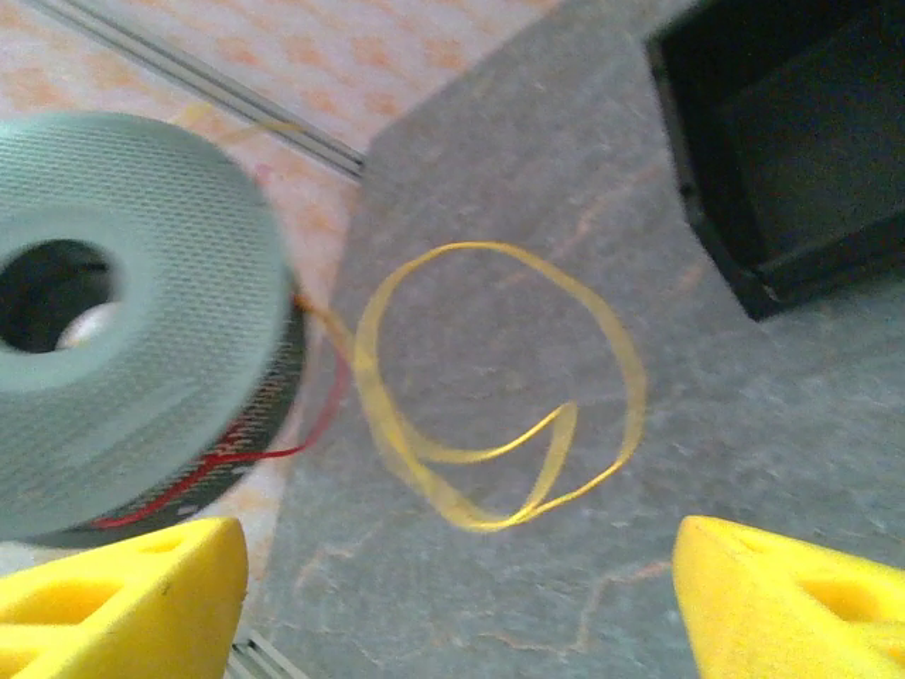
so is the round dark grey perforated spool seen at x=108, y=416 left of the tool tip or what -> yes
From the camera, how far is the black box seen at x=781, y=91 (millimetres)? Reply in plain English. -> The camera is 340 mm from the black box.
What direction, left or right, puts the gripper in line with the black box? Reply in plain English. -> Looks like right.
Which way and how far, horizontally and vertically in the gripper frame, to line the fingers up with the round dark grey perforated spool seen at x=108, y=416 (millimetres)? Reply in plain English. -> Move 136 mm to the left and 49 mm down.
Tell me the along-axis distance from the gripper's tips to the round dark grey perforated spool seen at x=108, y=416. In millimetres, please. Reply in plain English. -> Something like 108 mm.
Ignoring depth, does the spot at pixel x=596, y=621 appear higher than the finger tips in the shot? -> No.
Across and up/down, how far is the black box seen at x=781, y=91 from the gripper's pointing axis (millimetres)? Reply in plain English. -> The in-plane displacement from the gripper axis to the black box seen at x=781, y=91 amounts to 200 mm to the right and 60 mm up.
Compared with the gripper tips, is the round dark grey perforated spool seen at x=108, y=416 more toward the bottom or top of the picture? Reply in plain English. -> The round dark grey perforated spool seen at x=108, y=416 is closer to the top edge than the gripper tips.
